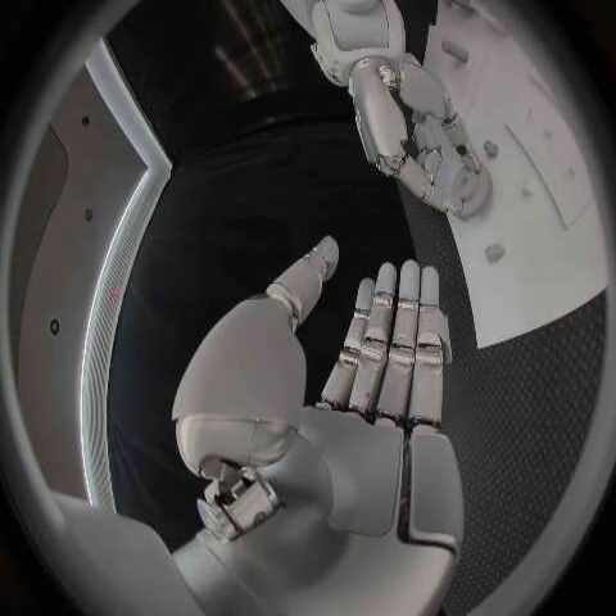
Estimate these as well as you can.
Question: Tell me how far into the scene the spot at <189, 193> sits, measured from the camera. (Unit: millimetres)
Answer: ~1116 mm

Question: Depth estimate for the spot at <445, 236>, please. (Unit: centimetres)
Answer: ~25 cm

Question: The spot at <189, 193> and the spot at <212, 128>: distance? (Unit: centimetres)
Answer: ~64 cm

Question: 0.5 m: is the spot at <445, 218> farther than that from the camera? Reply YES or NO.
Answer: NO

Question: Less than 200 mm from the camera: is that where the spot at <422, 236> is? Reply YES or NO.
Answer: NO

